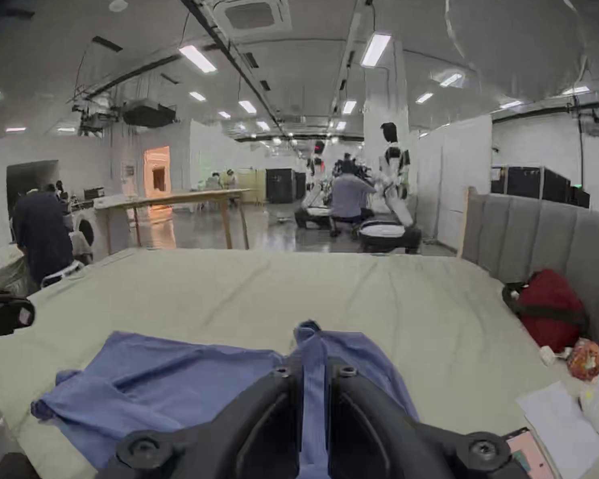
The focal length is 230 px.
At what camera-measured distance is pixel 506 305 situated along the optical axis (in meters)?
0.50

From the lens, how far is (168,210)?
676.0 cm

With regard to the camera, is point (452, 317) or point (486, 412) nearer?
point (486, 412)

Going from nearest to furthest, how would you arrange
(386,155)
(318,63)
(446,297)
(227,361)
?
(227,361), (446,297), (386,155), (318,63)

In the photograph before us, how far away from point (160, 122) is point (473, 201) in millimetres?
8044

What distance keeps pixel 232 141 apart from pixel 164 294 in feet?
28.04

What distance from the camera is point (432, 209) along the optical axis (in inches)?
122.10

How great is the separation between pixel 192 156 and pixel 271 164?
276.2cm

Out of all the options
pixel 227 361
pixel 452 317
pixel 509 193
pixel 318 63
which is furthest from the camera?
pixel 318 63

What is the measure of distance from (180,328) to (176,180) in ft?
24.06

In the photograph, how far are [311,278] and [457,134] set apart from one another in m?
2.99

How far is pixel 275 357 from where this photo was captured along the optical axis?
38.7 cm

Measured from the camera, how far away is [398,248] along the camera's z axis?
7.692 ft

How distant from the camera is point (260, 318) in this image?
1.738 feet

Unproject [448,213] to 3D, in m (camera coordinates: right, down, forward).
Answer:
(2.032, -0.404, 2.690)

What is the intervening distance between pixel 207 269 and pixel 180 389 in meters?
0.62

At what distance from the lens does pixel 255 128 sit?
767.4cm

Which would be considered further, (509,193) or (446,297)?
(509,193)

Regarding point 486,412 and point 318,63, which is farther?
point 318,63

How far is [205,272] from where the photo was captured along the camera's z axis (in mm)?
835

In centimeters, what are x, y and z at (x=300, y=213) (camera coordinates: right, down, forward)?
(1.8, -44.0, 387.8)

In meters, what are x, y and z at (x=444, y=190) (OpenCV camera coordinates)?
(2.028, -0.739, 2.785)

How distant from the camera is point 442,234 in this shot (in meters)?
2.83
